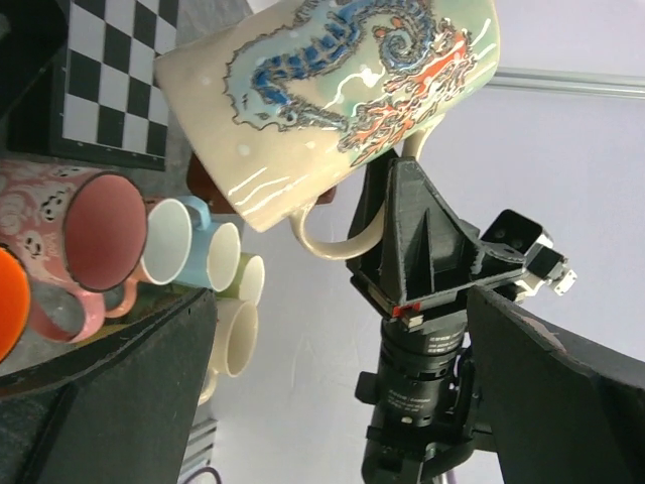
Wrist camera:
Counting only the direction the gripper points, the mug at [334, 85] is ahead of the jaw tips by 0.08 m.
